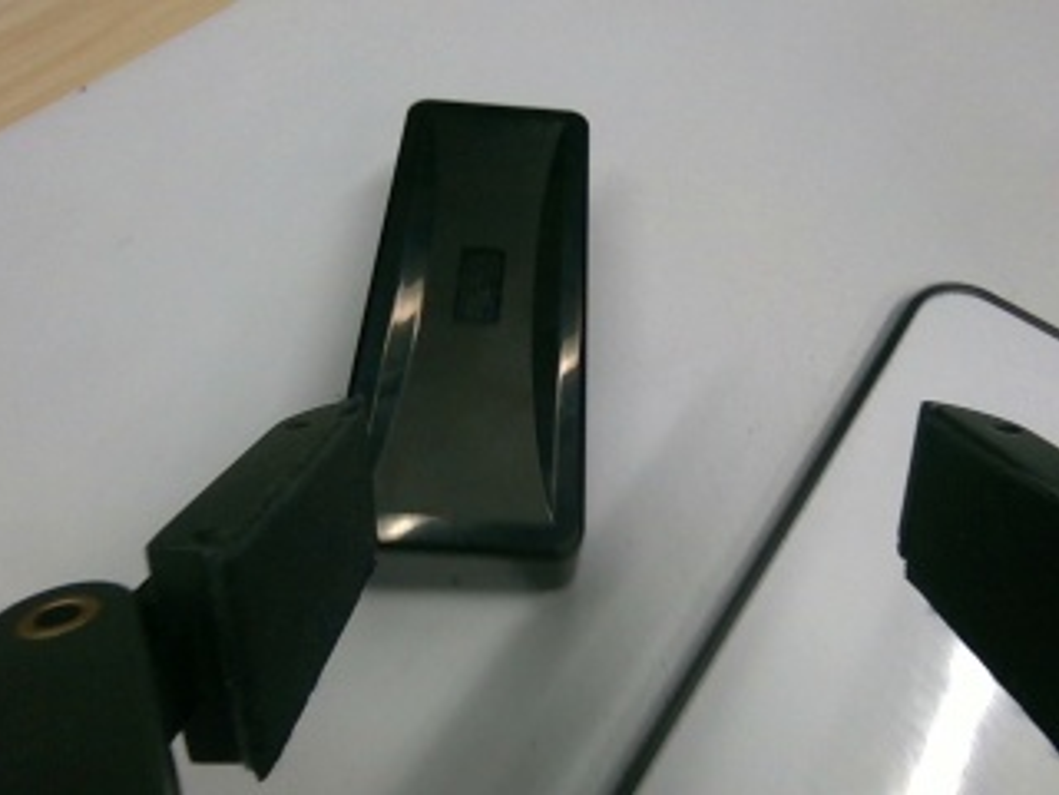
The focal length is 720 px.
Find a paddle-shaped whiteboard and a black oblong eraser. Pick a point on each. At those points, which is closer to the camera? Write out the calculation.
Paddle-shaped whiteboard: pixel (1034, 382), depth ≈ 19.5 cm
Black oblong eraser: pixel (484, 332), depth ≈ 16.0 cm
Comparison: 16.0 < 19.5
Closer: black oblong eraser
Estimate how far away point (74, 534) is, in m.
0.156
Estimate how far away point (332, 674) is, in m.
0.147
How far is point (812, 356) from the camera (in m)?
0.197
